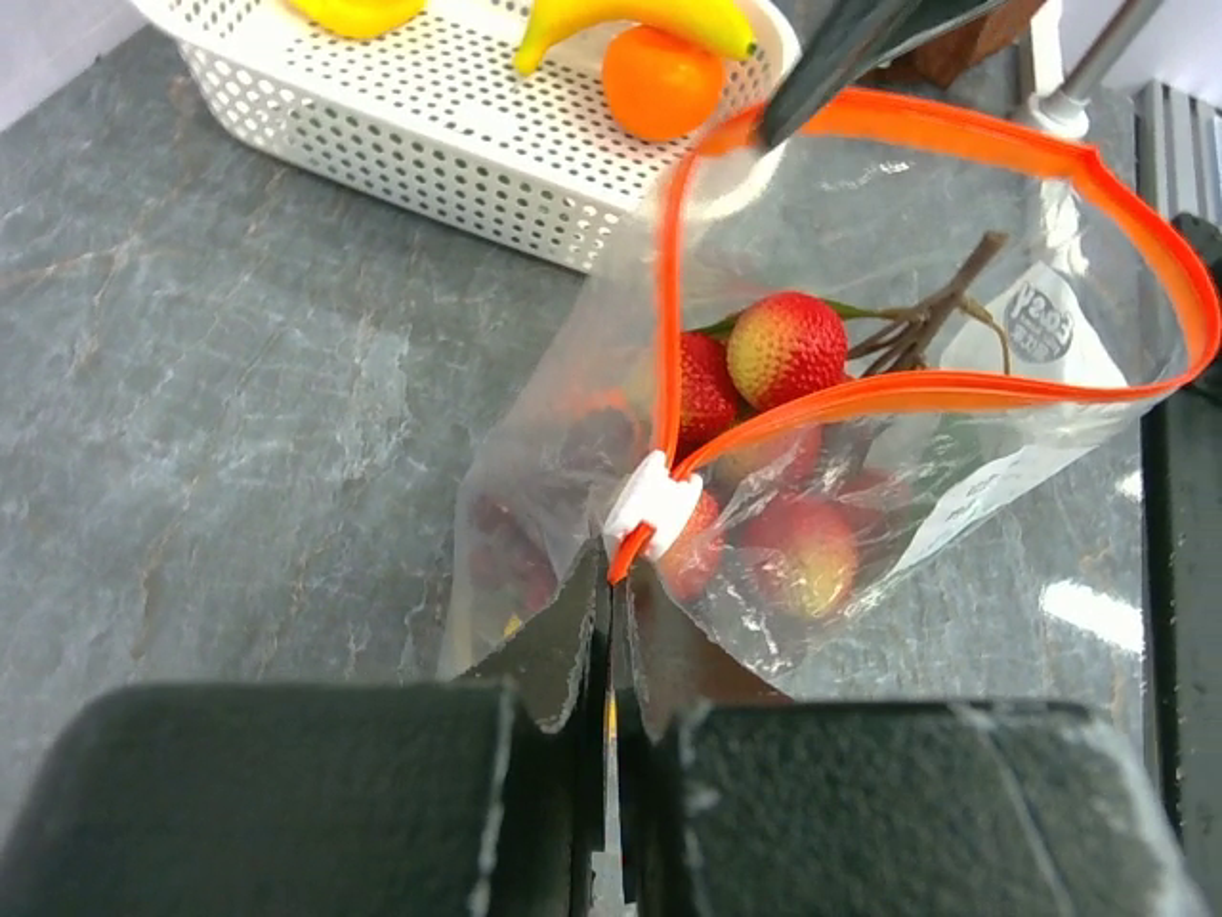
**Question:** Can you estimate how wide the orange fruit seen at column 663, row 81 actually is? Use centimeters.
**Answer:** 7.7

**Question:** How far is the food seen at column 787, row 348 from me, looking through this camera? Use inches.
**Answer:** 8.8

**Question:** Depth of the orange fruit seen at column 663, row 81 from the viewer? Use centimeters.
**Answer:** 46.0

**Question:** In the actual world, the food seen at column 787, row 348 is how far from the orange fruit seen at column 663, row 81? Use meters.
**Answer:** 0.312

